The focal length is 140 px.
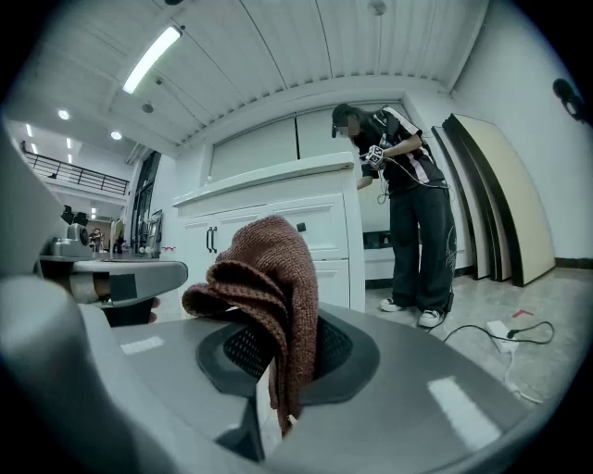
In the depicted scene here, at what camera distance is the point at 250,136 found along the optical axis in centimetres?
207.3

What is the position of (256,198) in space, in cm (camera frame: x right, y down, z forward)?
(-17.1, -14.2, 56.4)

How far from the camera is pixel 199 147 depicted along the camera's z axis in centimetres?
223.8

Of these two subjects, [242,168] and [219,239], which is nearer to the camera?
[219,239]

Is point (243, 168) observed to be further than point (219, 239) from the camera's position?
Yes

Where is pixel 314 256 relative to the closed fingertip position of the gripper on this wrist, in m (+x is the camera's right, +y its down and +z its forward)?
(0.068, 0.033, 0.374)

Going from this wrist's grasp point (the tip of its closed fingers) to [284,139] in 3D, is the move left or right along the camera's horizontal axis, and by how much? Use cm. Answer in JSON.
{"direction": "left", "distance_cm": 17.5}

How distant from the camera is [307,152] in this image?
5.804ft

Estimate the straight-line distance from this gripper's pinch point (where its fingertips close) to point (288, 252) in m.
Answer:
0.051

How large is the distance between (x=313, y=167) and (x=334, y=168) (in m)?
0.075

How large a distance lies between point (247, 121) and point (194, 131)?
53.51 inches

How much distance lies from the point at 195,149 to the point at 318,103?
254.1cm

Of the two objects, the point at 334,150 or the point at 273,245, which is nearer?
the point at 273,245

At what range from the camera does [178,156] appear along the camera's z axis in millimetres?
2487

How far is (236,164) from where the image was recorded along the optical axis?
6.882ft

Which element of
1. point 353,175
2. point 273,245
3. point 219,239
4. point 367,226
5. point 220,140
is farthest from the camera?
point 220,140

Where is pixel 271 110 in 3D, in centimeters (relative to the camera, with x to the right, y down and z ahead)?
(-39.6, -192.7, 178.1)

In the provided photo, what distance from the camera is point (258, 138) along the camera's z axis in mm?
2018

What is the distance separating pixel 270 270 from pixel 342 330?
0.050 m

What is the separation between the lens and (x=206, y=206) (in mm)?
644

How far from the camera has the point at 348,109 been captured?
28.91 inches

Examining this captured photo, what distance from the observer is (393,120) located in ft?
1.977

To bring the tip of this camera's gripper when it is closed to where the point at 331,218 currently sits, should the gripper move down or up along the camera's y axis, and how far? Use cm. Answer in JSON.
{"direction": "up", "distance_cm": 10.0}

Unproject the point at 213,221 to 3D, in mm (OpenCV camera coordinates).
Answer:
(-406, -51, 621)

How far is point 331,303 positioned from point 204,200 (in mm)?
766

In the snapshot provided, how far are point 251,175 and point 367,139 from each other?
2.636 feet

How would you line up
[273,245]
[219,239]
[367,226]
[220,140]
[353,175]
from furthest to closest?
[220,140] > [367,226] > [219,239] > [353,175] > [273,245]
